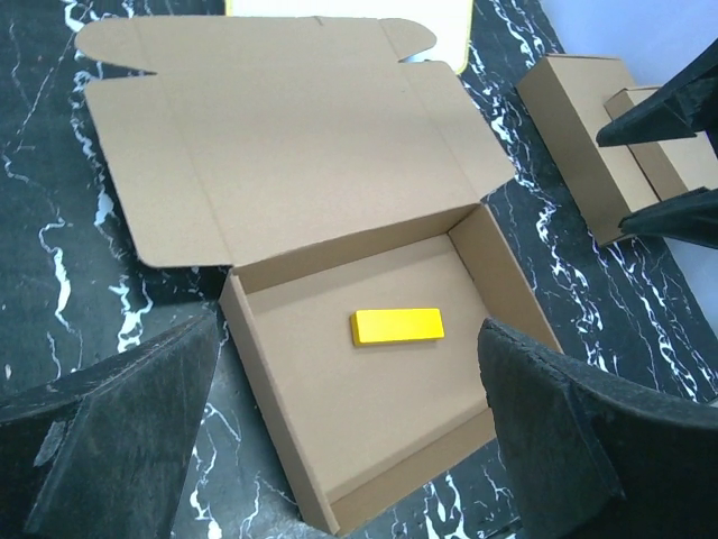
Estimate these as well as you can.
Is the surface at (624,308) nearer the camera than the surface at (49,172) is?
no
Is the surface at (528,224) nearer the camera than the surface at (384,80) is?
no
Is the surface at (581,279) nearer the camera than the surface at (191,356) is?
no
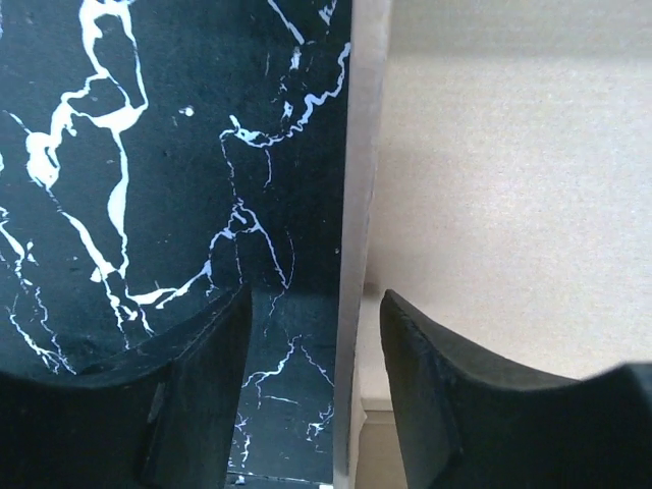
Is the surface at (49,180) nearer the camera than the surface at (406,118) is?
no
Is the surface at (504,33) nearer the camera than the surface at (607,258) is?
yes
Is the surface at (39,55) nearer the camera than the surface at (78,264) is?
yes
